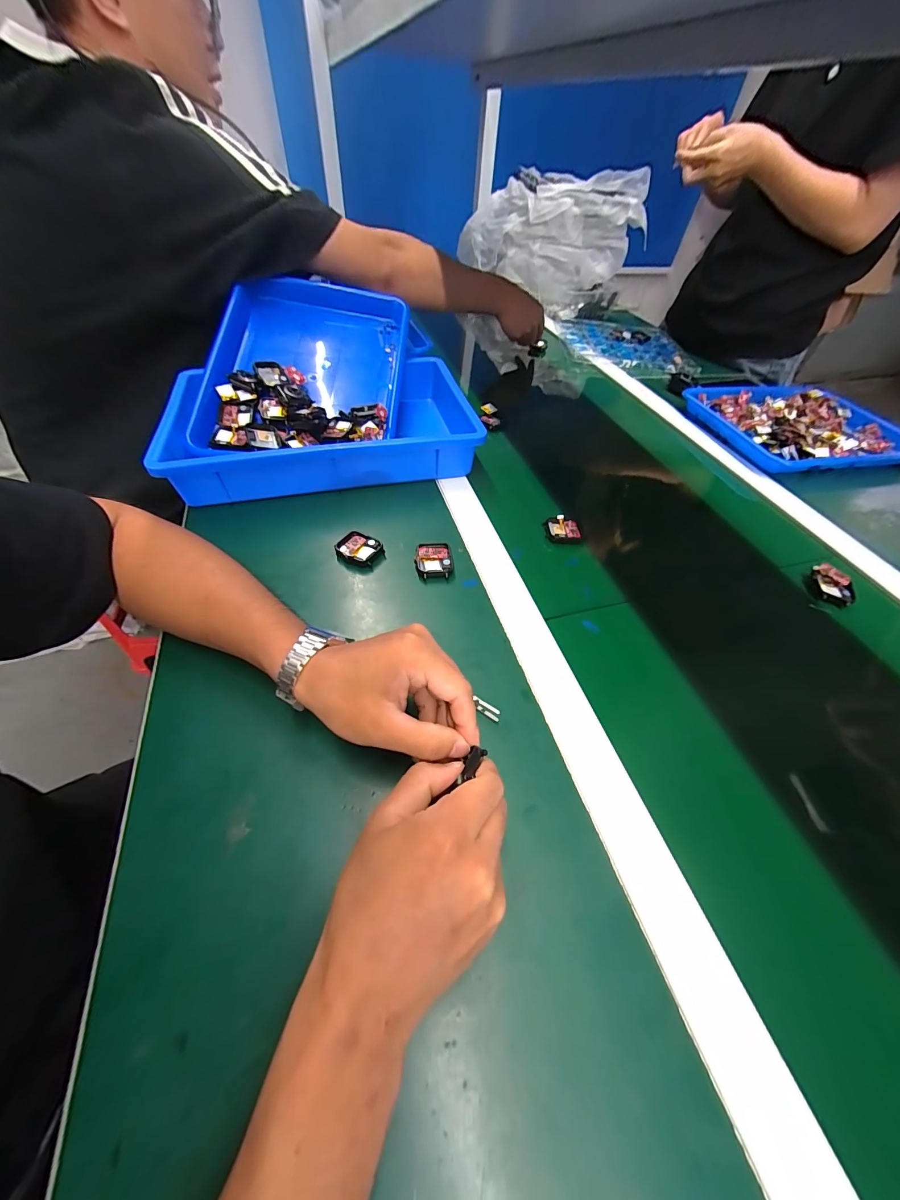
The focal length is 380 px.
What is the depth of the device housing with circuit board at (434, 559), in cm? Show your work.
Edges: (414, 562), (453, 562)
True span ≈ 4.1 cm
Span in pixels = 453 − 414 = 39 px
Distance = focal length × true span ÷ span in pixels = 380 × 4.1 ÷ 39 = 39.9 cm
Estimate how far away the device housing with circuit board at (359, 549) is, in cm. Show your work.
Edges: (334, 550), (384, 550)
True span ≈ 5.3 cm
Span in pixels = 384 − 334 = 50 px
Distance = focal length × true span ÷ span in pixels = 380 × 5.3 ÷ 50 = 40.3 cm
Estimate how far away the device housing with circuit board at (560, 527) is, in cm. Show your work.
Edges: (544, 529), (579, 529)
True span ≈ 4.2 cm
Span in pixels = 579 − 544 = 35 px
Distance = focal length × true span ÷ span in pixels = 380 × 4.2 ÷ 35 = 45.6 cm
